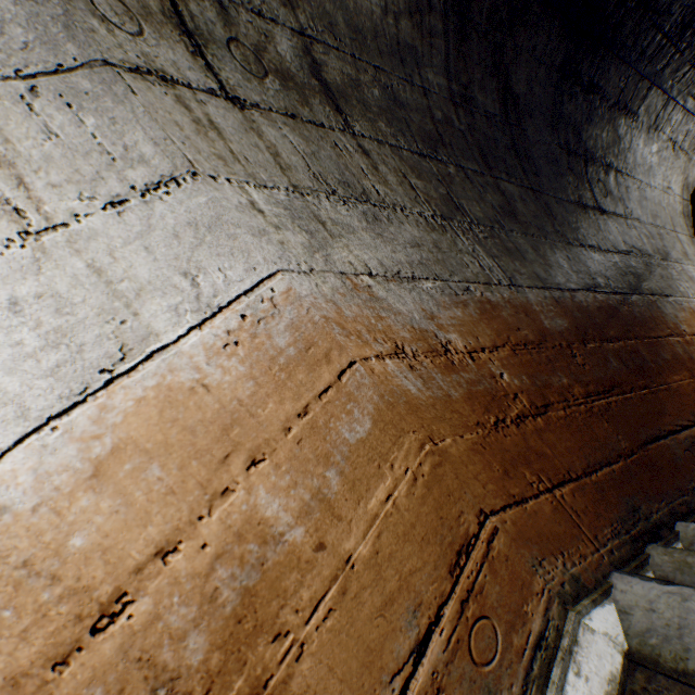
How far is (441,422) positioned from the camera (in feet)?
3.62

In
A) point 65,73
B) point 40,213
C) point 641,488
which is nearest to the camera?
point 40,213

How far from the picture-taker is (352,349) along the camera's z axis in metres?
1.02

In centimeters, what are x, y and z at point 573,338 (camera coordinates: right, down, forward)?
(105, -4, 161)

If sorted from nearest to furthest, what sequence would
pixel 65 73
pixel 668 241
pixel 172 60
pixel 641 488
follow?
1. pixel 65 73
2. pixel 172 60
3. pixel 641 488
4. pixel 668 241

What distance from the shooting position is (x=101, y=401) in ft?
2.30

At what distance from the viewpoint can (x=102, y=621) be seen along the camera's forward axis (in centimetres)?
62

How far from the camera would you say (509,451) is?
121 cm

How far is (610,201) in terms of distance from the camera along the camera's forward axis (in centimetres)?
219

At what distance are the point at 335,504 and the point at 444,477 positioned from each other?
1.22 ft

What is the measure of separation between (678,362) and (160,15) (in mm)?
2936

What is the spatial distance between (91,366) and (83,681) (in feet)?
1.78

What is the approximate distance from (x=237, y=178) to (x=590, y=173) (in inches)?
83.9

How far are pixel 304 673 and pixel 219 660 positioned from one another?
19cm

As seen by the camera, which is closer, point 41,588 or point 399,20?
point 41,588

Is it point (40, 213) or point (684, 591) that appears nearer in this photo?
point (40, 213)

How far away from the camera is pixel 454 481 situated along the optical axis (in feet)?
3.49

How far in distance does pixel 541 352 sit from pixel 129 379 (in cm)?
147

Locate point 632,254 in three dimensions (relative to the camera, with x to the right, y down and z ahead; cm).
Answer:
(182, -59, 222)

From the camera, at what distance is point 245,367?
2.81 feet

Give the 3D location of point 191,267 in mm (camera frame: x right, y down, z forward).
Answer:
(-385, -197, 859)

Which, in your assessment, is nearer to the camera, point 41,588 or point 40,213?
point 41,588

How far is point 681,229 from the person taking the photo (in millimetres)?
2764
